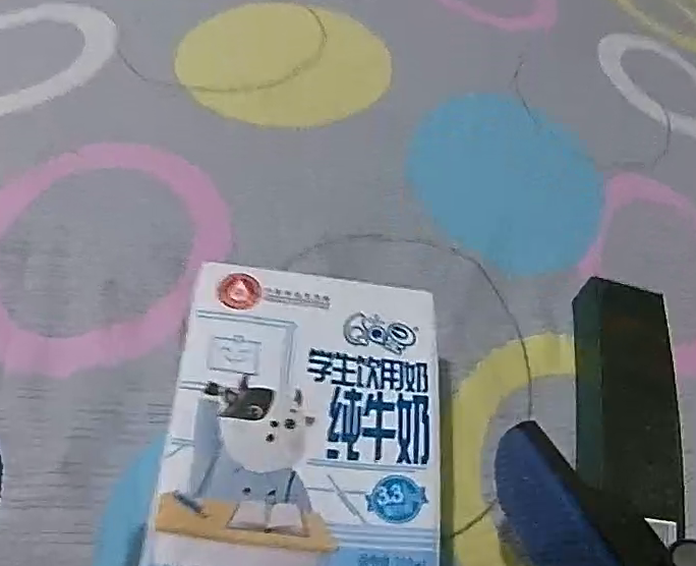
Question: I need the actual distance from pixel [535, 22] to pixel [305, 267], not the on-screen one.
A: 10.4 in
B: 22.7 in
Answer: A

Question: Distance of pixel [675, 271] relative to pixel [476, 427]?
A: 5.4 in
B: 8.2 in
Answer: A

Question: camera to pixel [244, 163] distance pls
A: 1.0 in
B: 9.8 in
C: 2.1 in
D: 4.6 in
Answer: B

Question: Which lies at the greater depth: pixel [675, 271] or pixel [53, 402]?
A: pixel [675, 271]
B: pixel [53, 402]
Answer: A

Question: How far is pixel [305, 267] from where the picture was taken?
A: 15.5 in
B: 8.8 in
Answer: B

Question: So how far away from us is pixel [459, 334] in this picture?
A: 1.8 in
B: 8.6 in
C: 3.9 in
Answer: B

